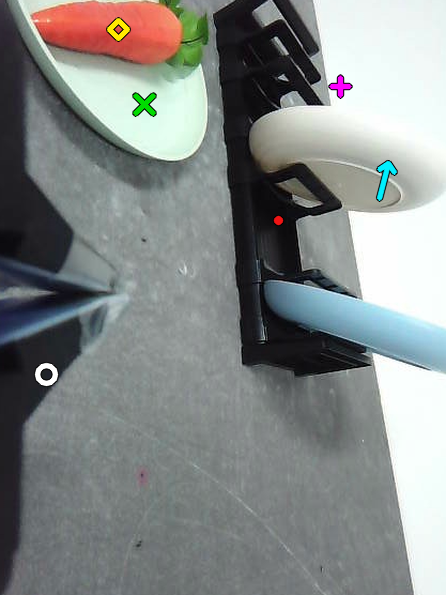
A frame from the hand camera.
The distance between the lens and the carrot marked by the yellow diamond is 0.326 m.
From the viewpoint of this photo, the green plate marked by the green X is 0.383 m away.
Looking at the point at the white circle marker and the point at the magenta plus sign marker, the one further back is the point at the magenta plus sign marker.
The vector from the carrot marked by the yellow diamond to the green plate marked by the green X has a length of 0.064 m.
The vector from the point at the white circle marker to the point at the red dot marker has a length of 0.471 m.
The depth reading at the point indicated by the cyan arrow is 0.384 m.
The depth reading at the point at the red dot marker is 0.537 m.
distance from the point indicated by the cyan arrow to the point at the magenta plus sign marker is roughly 0.596 m
